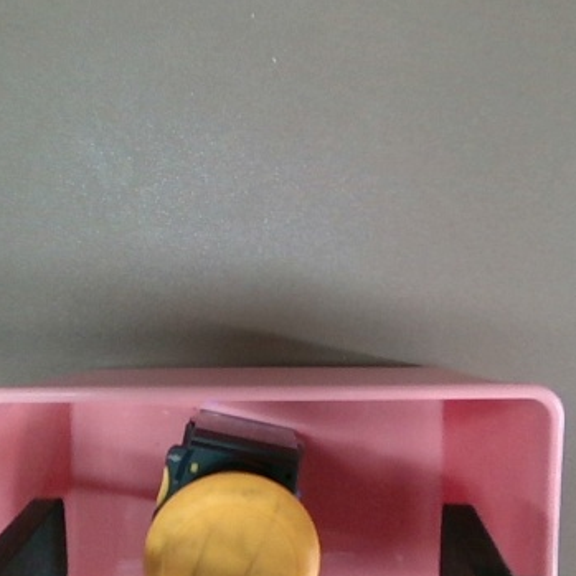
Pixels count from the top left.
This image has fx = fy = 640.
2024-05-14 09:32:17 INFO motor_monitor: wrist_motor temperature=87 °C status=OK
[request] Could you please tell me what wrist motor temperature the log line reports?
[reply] 87 °C
[request] The pink bin seen at 250,385: does the gripper go up or down in its camera picture to point straight at it?
[reply] up
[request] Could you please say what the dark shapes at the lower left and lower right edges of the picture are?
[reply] They appear to be the tips of the gripper's fingers.
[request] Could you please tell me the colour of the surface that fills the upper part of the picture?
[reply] The surface is grey.
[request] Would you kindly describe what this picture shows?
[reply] A pink, open-topped container sits against a plain grey surface, holding a dark object and a round yellow-orange one, with dark gripper fingertips at the lower left and right.
[request] How much does the wrist need to advance for the fingertips to be even with the pink bin seen at 250,385?
[reply] 1 cm
